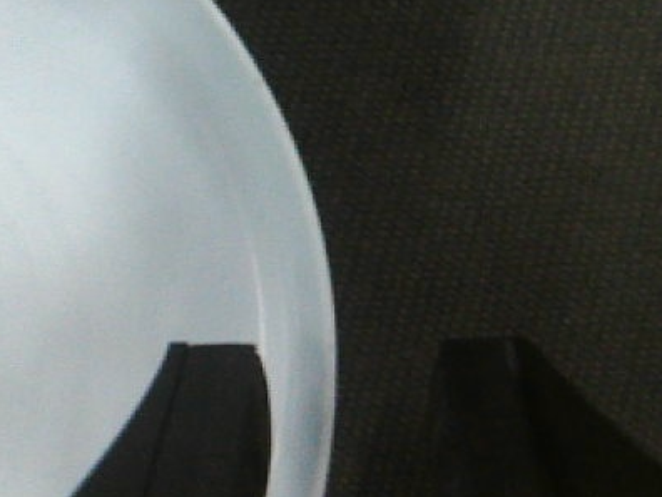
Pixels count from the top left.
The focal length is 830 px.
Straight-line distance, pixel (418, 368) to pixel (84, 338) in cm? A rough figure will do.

6 cm

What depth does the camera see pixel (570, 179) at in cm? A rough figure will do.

16 cm

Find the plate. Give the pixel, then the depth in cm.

(12, 215), 15 cm

